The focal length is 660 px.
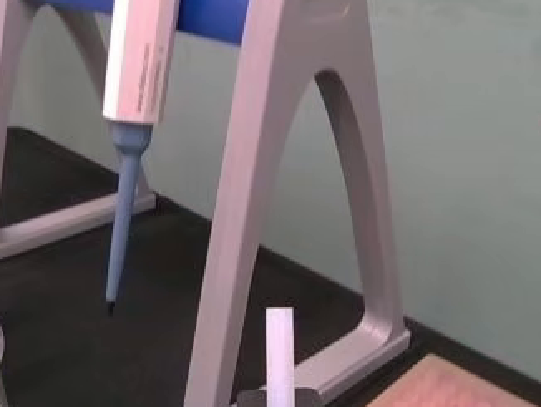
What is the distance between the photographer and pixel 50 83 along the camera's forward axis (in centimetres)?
132.4

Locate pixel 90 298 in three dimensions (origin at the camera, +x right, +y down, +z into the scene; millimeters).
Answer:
(-130, 68, 468)

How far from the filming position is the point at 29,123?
1449mm

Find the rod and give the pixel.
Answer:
[281,402]

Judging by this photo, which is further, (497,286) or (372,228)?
(497,286)

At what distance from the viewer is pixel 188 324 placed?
1.441ft

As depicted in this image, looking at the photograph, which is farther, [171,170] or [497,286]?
[171,170]

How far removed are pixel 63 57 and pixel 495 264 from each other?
90.6cm

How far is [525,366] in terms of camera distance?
2.402ft

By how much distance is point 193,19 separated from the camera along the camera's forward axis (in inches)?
12.24

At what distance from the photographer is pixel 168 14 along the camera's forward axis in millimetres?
305

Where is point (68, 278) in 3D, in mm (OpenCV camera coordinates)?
(-153, 56, 491)

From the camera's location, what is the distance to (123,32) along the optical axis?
11.92 inches

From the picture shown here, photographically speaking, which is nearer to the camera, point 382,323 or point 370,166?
point 370,166

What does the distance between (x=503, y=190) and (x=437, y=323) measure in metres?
0.202

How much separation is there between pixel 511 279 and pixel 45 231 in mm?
477

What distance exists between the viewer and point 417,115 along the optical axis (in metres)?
0.718

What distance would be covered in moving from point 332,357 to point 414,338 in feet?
0.220
